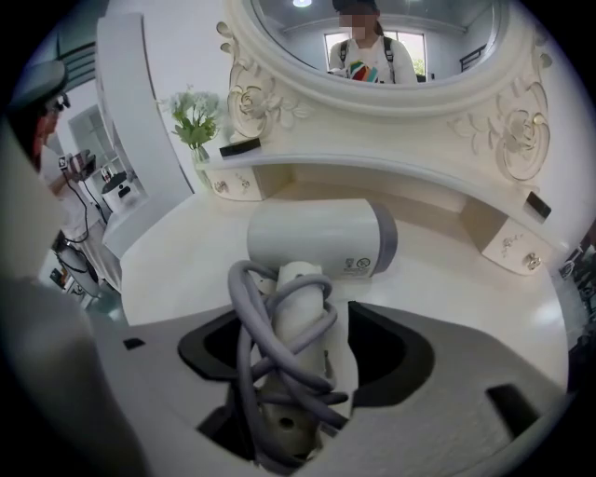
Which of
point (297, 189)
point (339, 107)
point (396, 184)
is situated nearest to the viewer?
point (339, 107)

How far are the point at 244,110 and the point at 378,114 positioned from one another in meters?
0.268

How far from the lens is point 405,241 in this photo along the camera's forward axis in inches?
6.48

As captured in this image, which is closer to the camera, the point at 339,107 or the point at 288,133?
the point at 339,107

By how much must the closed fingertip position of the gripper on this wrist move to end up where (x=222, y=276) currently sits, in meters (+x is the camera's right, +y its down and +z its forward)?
(-0.094, 0.000, 0.059)

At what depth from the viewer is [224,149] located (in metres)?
0.247

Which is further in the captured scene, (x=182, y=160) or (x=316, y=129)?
(x=182, y=160)

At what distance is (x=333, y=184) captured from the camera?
285mm

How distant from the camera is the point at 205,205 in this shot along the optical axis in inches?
12.36

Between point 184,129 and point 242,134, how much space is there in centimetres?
15.8

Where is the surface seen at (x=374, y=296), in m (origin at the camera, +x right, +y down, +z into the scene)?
(0.076, 0.062, 0.126)

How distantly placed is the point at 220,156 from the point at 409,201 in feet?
1.336

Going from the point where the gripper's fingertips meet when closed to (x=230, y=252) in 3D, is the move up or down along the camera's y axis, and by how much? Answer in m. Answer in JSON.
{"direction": "up", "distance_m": 0.028}

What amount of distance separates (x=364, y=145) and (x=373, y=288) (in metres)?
0.229

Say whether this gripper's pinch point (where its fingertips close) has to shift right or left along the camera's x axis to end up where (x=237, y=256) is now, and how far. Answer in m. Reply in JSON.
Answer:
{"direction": "left", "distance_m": 0.079}

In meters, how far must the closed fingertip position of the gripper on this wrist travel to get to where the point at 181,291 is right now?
0.165

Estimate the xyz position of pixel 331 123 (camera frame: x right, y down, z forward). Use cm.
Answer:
(5.7, -20.0, 20.8)

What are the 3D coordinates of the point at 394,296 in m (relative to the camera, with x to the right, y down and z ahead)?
(0.097, 0.063, 0.122)

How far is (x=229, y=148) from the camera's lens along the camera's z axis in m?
0.243

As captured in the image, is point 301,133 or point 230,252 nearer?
point 230,252

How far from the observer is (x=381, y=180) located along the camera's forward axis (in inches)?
9.19

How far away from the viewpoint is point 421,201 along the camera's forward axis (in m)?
0.215

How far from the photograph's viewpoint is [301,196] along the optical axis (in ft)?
0.895

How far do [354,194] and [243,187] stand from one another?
0.220 m

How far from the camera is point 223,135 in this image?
1.025ft

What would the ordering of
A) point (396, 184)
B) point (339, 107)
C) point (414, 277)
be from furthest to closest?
point (396, 184), point (339, 107), point (414, 277)
